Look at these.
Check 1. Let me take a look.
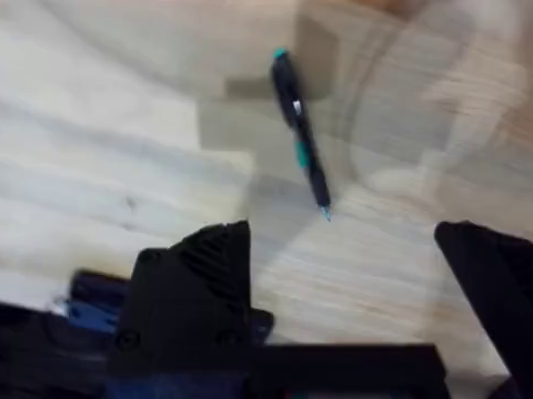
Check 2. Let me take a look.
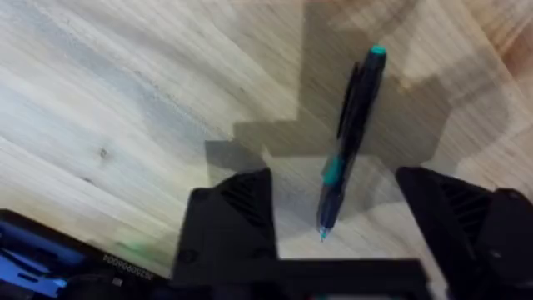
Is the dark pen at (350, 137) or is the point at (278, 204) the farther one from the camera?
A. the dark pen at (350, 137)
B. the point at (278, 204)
B.

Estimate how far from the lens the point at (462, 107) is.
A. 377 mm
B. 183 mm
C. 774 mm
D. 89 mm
B.

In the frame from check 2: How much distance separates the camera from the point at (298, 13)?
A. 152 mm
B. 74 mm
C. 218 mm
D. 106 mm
A.

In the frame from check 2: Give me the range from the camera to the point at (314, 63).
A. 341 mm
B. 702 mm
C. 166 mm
C.

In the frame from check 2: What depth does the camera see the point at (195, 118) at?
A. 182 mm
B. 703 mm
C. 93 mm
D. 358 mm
A.

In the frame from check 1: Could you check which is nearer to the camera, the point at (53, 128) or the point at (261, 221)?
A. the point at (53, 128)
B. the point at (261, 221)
A.

